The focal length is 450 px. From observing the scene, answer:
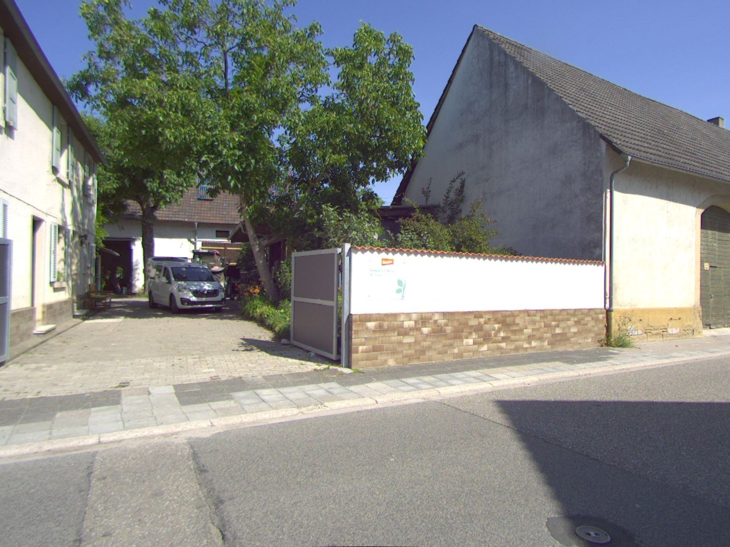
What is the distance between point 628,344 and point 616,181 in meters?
3.79

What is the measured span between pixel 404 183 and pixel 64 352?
14.0m

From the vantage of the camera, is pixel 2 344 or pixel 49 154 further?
pixel 49 154

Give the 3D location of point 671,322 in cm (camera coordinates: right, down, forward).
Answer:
(845, 130, 1228)

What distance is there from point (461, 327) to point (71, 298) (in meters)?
12.6

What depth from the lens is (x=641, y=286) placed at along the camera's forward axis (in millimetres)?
11552

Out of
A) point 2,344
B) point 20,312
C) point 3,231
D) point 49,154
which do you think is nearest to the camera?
point 2,344

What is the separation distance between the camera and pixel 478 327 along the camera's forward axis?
8.66 m

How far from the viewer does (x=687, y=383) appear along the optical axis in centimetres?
672

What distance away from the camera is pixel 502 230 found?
44.5 ft

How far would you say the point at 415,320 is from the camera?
787cm

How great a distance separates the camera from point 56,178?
12.1 metres

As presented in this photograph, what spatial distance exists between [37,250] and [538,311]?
1142 centimetres

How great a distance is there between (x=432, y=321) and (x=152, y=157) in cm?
958

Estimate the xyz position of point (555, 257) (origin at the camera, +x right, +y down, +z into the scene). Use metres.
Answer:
(4.18, -0.34, 9.76)

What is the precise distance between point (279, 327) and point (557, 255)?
740 centimetres

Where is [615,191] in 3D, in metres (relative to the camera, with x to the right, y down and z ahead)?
(6.15, -1.94, 10.97)

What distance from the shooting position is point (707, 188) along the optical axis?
13.4 meters

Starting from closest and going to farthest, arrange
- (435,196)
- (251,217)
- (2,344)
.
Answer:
(2,344) → (251,217) → (435,196)

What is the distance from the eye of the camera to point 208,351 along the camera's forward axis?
8069 mm

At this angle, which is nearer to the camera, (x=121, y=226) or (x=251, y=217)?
(x=251, y=217)

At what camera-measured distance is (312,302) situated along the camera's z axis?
26.9 feet

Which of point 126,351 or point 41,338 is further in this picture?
point 41,338
